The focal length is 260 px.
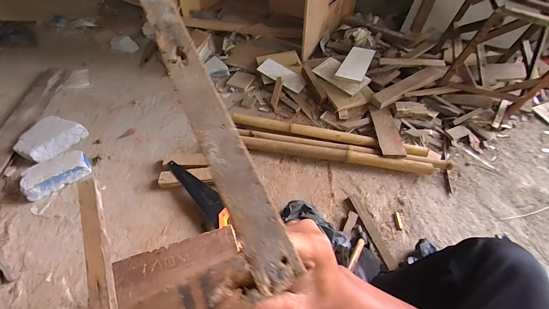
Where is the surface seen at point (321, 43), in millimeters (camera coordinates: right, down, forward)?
(276, -656, 1543)

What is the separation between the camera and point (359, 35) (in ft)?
4.74

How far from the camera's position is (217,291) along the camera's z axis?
16.3 centimetres

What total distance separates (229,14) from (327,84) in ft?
3.82

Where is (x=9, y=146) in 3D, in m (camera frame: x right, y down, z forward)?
(-1.060, -0.033, 1.042)

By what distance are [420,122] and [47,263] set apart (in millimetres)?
1466

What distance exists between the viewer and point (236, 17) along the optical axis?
74.16 inches

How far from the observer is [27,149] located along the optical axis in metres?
1.01

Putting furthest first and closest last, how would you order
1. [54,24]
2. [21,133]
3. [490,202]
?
[54,24] > [21,133] > [490,202]

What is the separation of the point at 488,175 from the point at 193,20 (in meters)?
1.80

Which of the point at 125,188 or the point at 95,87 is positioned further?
the point at 95,87

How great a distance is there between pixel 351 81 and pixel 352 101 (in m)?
0.10

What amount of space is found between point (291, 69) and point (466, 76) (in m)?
0.78

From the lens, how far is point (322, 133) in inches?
43.57

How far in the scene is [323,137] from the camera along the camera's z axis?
3.645 ft

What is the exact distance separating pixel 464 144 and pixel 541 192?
30.7cm

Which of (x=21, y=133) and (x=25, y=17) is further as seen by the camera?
(x=25, y=17)

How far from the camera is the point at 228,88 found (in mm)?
1351

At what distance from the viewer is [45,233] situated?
0.87 meters

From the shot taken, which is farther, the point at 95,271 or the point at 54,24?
the point at 54,24

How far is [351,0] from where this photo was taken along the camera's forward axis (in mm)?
1680

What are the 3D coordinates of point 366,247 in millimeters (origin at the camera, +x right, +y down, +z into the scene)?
(298, 301, 841)

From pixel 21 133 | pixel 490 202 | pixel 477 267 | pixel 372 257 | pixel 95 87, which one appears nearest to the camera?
pixel 477 267
